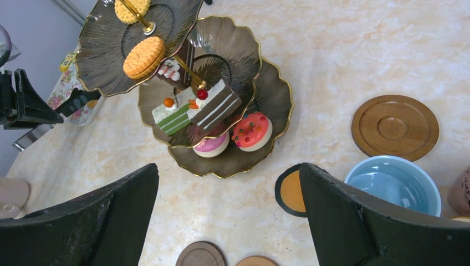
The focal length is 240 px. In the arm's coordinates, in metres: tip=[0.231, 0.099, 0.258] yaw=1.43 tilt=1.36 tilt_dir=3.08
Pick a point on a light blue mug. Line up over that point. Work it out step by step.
Light blue mug: pixel (386, 175)
Spot straight below the gripper: (289, 221)
Error right in the image ≈ 0.138 m
Error up in the image ≈ 0.047 m
Image right, in the arm's axes = (cos(yaw), sin(yaw)) = (cos(1.43), sin(1.43)) = (0.140, 0.990)
Image up, in the arm's axes = (-sin(yaw), cos(yaw)) = (-0.990, 0.140)
Move = error right · image right + error up · image up = 0.138 · (0.140, 0.990) + 0.047 · (-0.990, 0.140) = (-0.027, 0.143) m
New position = tip + move = (0.231, 0.099) + (-0.027, 0.143) = (0.204, 0.242) m
Length of the move = √((-0.027)² + 0.143²) = 0.146 m
Lined up before moving (within 0.02 m)? 0.146 ≥ 0.02, so no
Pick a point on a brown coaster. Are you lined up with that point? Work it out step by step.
Brown coaster: pixel (396, 126)
Spot straight below the gripper: (289, 221)
Error right in the image ≈ 0.172 m
Error up in the image ≈ 0.123 m
Image right, in the arm's axes = (cos(yaw), sin(yaw)) = (cos(1.43), sin(1.43)) = (0.140, 0.990)
Image up, in the arm's axes = (-sin(yaw), cos(yaw)) = (-0.990, 0.140)
Move = error right · image right + error up · image up = 0.172 · (0.140, 0.990) + 0.123 · (-0.990, 0.140) = (-0.098, 0.188) m
New position = tip + move = (0.231, 0.099) + (-0.098, 0.188) = (0.133, 0.287) m
Length of the move = √((-0.098)² + 0.188²) = 0.212 m
Lined up (within 0.02 m)? 0.212 ≥ 0.02, so no
